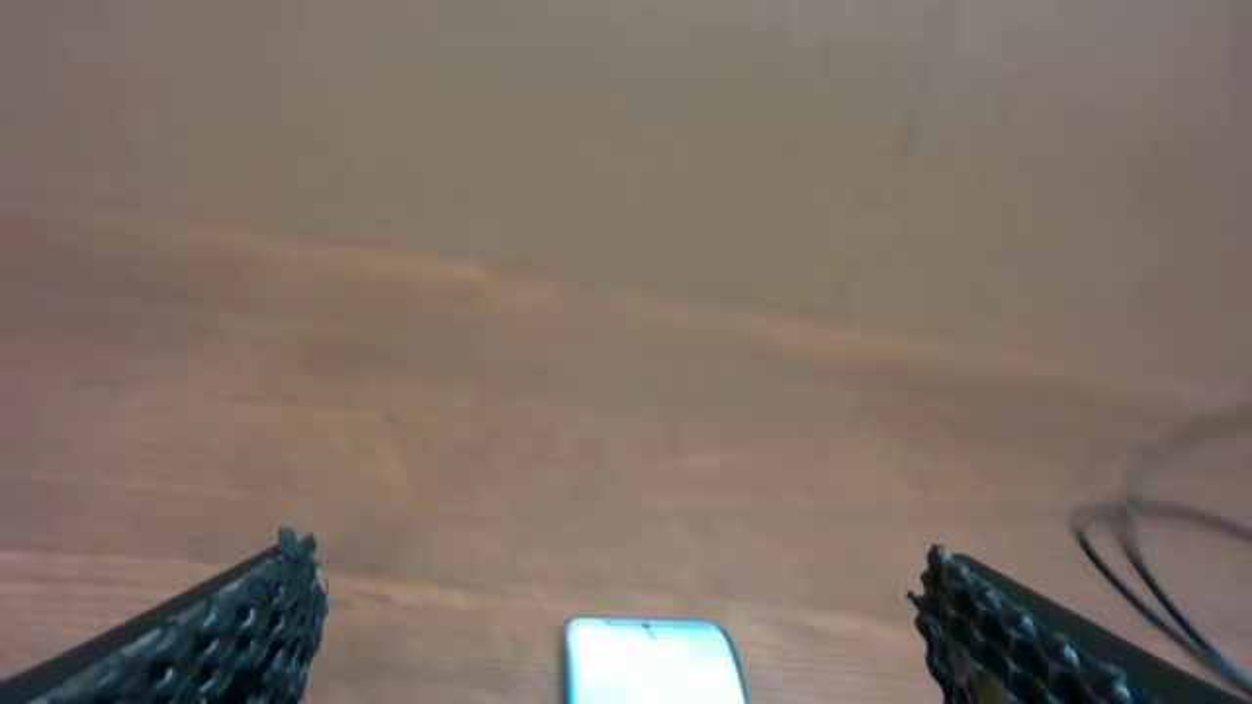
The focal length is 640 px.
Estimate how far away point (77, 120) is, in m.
0.540
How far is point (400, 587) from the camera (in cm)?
28.9
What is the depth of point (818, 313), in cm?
66.8
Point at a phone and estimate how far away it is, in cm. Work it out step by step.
Pixel: (640, 661)
Edges: (568, 660), (736, 660)
Size in the image = 736 − 568 = 168 px
Actual size ≈ 7.4 cm
Distance = focal length × actual size / size in the image = 640 × 7.4 / 168 = 28.2 cm
